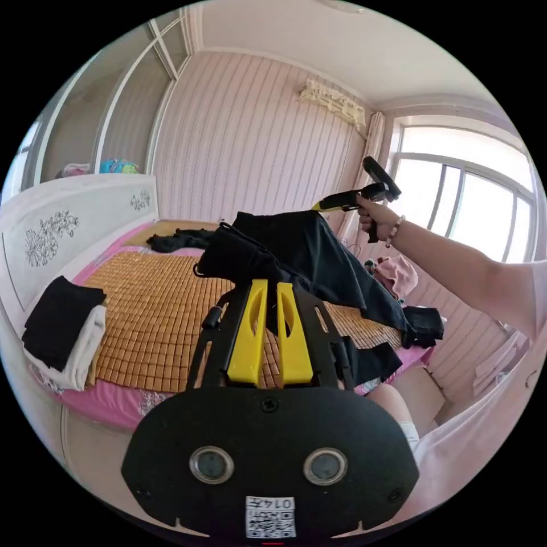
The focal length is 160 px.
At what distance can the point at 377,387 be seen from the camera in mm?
443

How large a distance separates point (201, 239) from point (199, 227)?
58.0 centimetres

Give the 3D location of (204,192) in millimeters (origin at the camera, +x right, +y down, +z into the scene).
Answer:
(-865, -1061, 1683)

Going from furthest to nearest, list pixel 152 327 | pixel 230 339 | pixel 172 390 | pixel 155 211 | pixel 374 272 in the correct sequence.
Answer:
pixel 155 211, pixel 374 272, pixel 152 327, pixel 172 390, pixel 230 339

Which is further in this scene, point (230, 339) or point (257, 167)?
point (257, 167)

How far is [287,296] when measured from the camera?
105mm

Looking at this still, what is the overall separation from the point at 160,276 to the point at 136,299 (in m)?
0.209

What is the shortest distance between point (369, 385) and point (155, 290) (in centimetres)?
97.8

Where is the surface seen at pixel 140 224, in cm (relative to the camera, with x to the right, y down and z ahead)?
(-136.6, -55.1, 122.7)

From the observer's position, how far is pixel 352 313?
826mm

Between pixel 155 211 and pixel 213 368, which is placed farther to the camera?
pixel 155 211

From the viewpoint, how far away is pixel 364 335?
0.678m

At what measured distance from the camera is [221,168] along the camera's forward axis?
1.591 metres

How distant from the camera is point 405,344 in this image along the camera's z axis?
64.6cm

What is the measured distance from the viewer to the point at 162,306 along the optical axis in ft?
1.795

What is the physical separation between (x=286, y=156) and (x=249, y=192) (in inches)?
26.67

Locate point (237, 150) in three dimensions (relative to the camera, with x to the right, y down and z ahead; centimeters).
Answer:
(-44.9, -153.0, 151.9)

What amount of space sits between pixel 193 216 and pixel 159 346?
1853mm

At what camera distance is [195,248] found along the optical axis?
110.9cm

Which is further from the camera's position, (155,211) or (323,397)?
(155,211)

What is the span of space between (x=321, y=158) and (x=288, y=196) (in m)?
0.751

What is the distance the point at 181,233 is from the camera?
1.110 meters

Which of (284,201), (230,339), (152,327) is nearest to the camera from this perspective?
(230,339)
